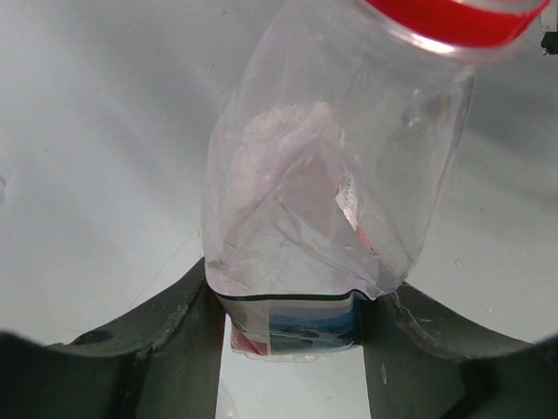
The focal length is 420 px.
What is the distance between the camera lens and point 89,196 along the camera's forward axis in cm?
38.3

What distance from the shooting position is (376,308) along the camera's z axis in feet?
0.336

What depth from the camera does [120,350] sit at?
0.063 m

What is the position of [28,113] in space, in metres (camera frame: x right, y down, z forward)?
(-0.248, -0.095, 0.423)

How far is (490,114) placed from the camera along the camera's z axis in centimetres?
31.7

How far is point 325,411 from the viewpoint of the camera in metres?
0.296

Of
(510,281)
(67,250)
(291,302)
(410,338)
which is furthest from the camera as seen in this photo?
(67,250)

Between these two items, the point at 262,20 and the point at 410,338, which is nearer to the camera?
the point at 410,338

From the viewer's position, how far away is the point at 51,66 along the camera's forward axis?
0.431m

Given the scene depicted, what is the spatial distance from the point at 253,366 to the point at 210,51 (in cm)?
28.1

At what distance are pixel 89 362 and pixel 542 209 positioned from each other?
0.327 m

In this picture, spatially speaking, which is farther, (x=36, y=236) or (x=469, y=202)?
(x=36, y=236)

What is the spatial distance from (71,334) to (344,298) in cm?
32.3

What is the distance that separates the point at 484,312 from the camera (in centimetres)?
28.6

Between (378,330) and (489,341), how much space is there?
0.118 ft

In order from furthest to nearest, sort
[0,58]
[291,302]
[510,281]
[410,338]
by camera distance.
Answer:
[0,58]
[510,281]
[291,302]
[410,338]

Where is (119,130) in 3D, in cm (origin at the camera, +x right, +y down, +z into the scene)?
(-14.7, -7.3, 39.3)

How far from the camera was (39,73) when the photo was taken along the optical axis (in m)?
0.432

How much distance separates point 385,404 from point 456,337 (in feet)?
0.111

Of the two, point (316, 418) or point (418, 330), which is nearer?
point (418, 330)

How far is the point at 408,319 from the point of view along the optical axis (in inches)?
3.25

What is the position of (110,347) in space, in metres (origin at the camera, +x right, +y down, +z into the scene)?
(-0.027, 0.022, 0.067)

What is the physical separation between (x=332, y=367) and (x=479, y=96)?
241 millimetres
